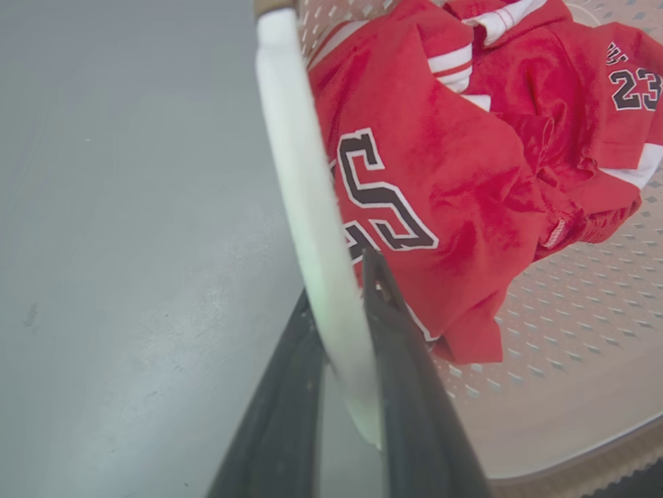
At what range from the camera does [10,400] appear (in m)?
0.317

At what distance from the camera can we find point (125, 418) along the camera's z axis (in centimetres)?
32.4

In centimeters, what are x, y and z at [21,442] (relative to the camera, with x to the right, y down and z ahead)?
(-28.2, 17.6, 31.8)

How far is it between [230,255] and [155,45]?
209 millimetres

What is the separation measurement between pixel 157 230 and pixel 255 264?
93 mm

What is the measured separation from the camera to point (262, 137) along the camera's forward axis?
32.9cm

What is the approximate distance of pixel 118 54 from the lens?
1.039ft

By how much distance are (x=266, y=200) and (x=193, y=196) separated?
6.7 centimetres

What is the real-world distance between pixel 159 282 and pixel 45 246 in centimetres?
10.5

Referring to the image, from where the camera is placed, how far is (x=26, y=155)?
0.314 metres

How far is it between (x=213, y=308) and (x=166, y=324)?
0.044 meters

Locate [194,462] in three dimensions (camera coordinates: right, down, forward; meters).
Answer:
(-0.127, 0.199, 0.327)

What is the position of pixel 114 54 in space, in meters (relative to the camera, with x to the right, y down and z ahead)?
(-0.200, -0.180, 0.316)

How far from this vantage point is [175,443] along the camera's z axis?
0.327 meters

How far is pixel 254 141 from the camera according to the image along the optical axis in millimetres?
329

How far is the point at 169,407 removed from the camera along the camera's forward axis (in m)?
0.326

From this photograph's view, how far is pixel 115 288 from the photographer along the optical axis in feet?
1.057

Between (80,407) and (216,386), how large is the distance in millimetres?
122
